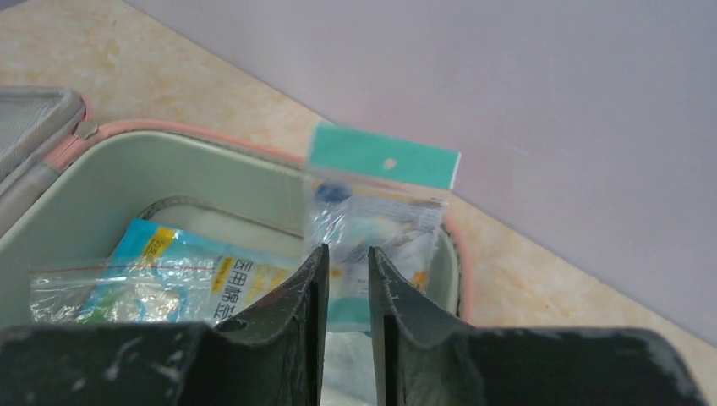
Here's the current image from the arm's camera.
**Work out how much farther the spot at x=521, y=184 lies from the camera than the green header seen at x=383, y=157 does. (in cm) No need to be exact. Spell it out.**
Twelve centimetres.

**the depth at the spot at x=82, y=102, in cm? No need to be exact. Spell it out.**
Twenty-one centimetres.

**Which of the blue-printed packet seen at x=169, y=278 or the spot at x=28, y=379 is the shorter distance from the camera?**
The spot at x=28, y=379.

